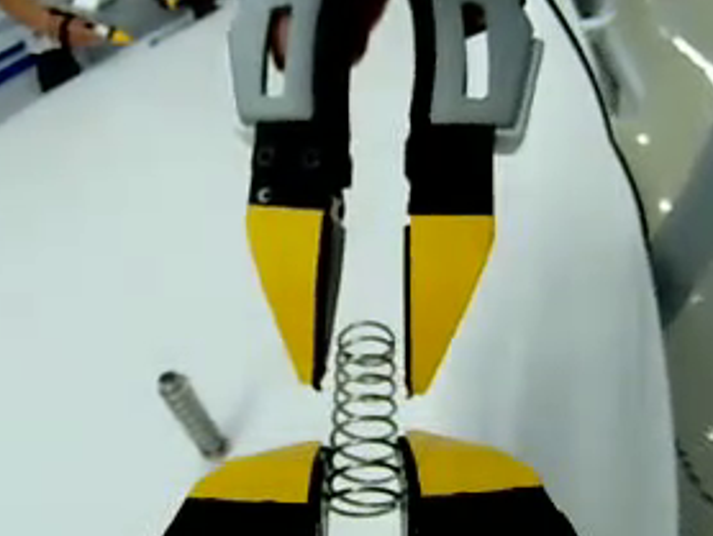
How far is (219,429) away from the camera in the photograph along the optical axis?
0.279 m

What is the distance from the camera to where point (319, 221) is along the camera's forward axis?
0.129 metres

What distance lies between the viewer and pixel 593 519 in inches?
7.72

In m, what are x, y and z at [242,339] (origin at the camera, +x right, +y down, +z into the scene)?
(-0.070, 0.046, 0.332)

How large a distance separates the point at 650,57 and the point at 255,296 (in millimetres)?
2601

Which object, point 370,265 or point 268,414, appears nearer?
point 268,414

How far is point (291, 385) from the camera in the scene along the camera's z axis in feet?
0.967

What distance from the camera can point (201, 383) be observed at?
0.308 meters

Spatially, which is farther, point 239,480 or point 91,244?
point 91,244

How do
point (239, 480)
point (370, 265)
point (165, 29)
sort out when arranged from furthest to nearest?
point (165, 29) → point (370, 265) → point (239, 480)

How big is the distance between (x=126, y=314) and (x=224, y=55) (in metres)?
0.713

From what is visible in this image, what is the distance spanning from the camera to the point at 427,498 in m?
0.088

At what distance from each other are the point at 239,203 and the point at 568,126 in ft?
0.988

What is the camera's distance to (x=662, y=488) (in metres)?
0.196

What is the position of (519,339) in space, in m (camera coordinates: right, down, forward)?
(0.087, 0.040, 0.283)

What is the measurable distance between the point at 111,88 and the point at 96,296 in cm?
74.0

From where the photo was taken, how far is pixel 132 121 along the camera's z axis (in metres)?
0.745
